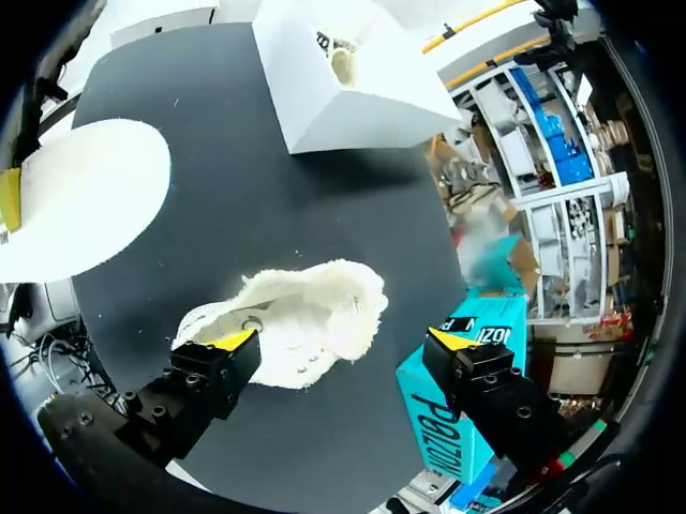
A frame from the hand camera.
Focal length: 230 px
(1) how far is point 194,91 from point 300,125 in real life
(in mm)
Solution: Best guess: 190 mm.
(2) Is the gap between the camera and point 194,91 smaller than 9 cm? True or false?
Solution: false
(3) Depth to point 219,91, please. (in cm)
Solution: That's 23.9 cm.
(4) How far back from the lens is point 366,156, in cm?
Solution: It's roughly 37.1 cm from the lens.
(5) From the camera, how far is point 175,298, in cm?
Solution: The depth is 20.2 cm.
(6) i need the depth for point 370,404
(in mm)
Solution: The camera is 318 mm from point 370,404.
